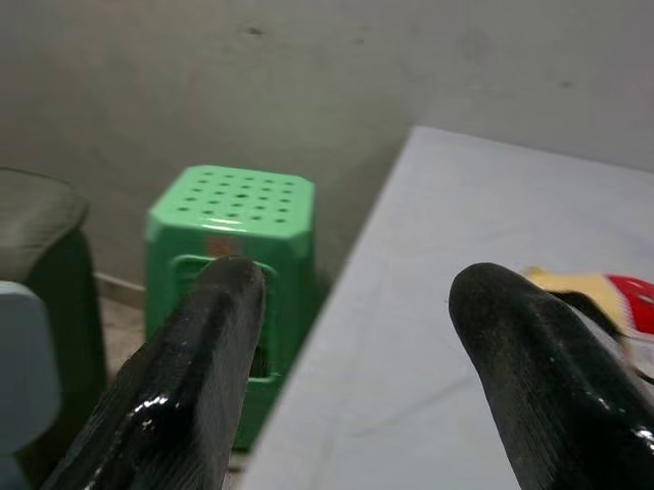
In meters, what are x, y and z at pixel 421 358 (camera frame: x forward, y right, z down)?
(0.234, 0.052, 0.064)

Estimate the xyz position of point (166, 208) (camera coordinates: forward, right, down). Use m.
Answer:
(0.662, -0.262, -0.057)

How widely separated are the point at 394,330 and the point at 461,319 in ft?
0.516

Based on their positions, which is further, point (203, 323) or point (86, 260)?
point (86, 260)

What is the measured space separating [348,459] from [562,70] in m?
0.923

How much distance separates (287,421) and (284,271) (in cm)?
48.5

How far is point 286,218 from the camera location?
678 mm

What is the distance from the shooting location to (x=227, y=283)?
8.2 centimetres

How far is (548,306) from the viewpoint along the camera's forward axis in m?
0.074

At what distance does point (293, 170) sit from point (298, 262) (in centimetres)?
30.4

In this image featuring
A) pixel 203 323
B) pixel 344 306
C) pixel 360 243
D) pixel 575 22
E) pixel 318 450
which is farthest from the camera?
pixel 575 22

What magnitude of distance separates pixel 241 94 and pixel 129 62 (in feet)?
0.828

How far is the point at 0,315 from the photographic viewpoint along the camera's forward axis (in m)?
0.389

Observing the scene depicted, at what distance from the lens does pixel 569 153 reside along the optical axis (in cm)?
86.6

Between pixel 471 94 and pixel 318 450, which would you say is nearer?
pixel 318 450

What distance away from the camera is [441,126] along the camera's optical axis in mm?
842

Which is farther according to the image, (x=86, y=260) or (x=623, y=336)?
(x=86, y=260)

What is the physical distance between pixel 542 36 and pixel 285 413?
92.1 centimetres

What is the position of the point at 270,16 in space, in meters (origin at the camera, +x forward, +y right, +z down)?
(0.794, -0.115, -0.439)

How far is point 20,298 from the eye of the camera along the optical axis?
1.306 feet

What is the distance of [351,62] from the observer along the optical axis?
81.2cm

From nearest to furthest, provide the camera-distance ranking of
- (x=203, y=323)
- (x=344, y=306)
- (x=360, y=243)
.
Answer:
(x=203, y=323) → (x=344, y=306) → (x=360, y=243)

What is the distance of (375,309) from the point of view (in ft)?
0.871
